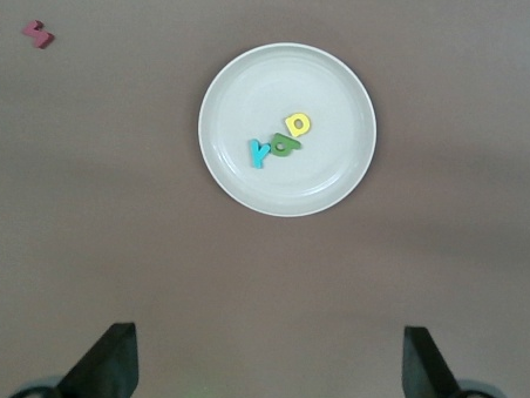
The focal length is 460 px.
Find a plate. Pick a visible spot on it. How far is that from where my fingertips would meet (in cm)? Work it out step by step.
Where the fingertips would meet: at (274, 336), depth ≈ 16.4 cm
Plate: at (273, 81), depth ≈ 50.9 cm
Ahead = object depth - fingertip depth = 50.9 - 16.4 = 34.5 cm
Right of the fingertips ≈ -2.3 cm
Down from the fingertips ≈ -16.0 cm
Straight-line distance = √(ahead² + right² + down²) = √(34.5² + (-2.3)² + (-16.0)²) = 38.1 cm
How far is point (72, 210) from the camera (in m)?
0.568
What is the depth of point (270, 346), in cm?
62.2
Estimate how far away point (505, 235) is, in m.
0.563
